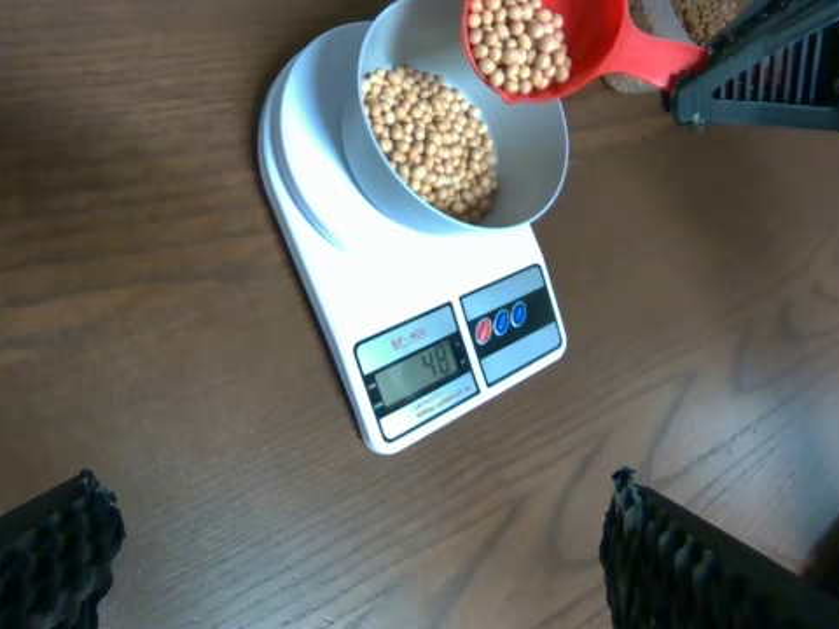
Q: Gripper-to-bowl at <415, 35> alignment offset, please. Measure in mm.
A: 25 mm right, then 73 mm up
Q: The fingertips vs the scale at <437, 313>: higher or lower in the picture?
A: lower
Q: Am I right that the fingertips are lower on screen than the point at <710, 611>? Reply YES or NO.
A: NO
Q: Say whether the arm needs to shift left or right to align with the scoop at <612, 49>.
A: right
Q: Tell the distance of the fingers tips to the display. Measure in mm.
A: 220 mm
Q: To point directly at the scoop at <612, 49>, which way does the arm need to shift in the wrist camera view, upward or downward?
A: up
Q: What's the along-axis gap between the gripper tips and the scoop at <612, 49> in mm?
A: 171 mm
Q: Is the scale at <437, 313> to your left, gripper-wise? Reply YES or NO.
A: NO
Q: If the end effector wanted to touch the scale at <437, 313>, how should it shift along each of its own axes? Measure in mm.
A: 40 mm right, then 67 mm down, then 214 mm forward
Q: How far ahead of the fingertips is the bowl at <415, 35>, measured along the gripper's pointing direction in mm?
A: 255 mm
